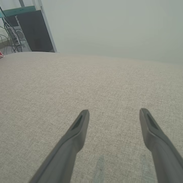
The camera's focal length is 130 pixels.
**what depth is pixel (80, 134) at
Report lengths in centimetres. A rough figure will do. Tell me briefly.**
By my estimate, pixel (80, 134) is 8 centimeters from the camera.

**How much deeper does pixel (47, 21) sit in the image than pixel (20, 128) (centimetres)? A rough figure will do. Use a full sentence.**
Along the depth axis, pixel (47, 21) lies beyond pixel (20, 128) by 65 centimeters.

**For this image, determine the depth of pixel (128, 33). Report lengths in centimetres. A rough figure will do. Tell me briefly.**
The distance from the camera to pixel (128, 33) is 62 centimeters.

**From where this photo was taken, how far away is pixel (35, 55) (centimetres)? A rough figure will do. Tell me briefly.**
The distance between the lens and pixel (35, 55) is 50 centimeters.

